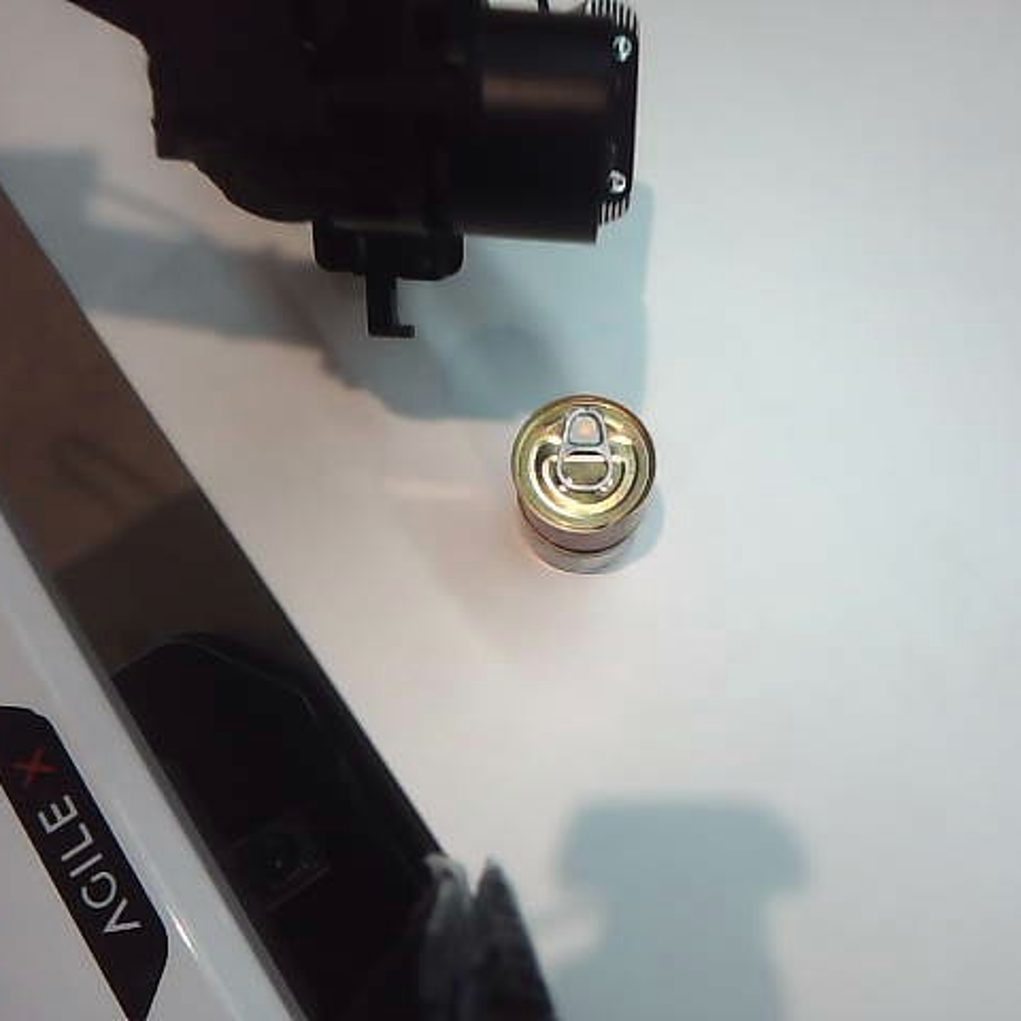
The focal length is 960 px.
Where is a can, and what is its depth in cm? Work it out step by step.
Pixel: (581, 452)
Endpoints: (513, 481), (651, 481)
Size in the image = 651 - 513 = 138 px
True size ≈ 5.1 cm
Distance from the camera = focal length · true size / size in the image = 960 · 5.1 / 138 = 35.5 cm
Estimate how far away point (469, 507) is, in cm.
42.7
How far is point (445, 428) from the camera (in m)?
0.437
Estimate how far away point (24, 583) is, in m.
0.415
